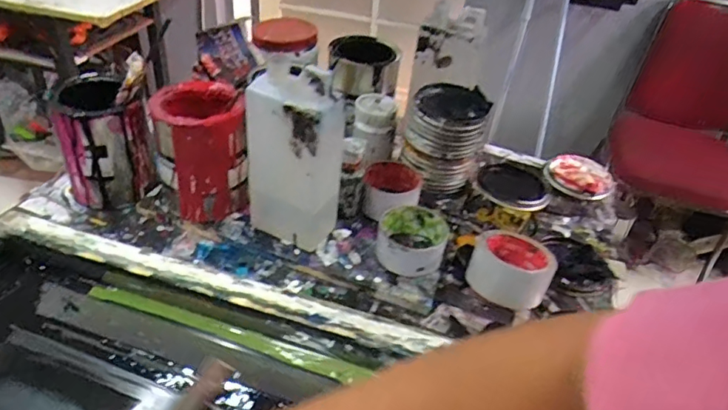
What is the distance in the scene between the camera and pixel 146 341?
49.8cm

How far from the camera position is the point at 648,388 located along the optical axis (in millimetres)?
258

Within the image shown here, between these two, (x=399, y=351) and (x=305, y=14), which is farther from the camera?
(x=305, y=14)

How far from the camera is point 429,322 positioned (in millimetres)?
584

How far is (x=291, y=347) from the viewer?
0.49 meters

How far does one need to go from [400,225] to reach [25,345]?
0.42m

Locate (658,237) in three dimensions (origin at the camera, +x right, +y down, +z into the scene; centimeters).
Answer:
(111.7, 12.5, 195.2)

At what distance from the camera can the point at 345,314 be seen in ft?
1.56

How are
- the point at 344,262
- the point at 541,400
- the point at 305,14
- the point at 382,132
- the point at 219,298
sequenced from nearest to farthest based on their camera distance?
the point at 541,400 < the point at 219,298 < the point at 344,262 < the point at 382,132 < the point at 305,14

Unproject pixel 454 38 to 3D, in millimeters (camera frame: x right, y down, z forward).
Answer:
(127, -233, 721)

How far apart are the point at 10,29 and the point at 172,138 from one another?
1.33m

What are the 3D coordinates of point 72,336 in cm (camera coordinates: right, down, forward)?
(-28.5, 12.8, 50.2)

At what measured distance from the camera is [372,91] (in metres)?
0.76

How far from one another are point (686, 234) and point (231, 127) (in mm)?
1956

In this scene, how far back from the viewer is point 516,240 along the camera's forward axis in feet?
2.09

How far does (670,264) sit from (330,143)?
1.89 m

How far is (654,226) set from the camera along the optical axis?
1.94 m

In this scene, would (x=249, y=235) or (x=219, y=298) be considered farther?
(x=249, y=235)

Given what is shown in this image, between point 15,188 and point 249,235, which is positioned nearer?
point 249,235

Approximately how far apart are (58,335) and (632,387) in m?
0.50

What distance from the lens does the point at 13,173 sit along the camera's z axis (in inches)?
83.89

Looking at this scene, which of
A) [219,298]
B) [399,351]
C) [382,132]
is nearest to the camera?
[399,351]

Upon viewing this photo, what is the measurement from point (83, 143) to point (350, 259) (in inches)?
13.69
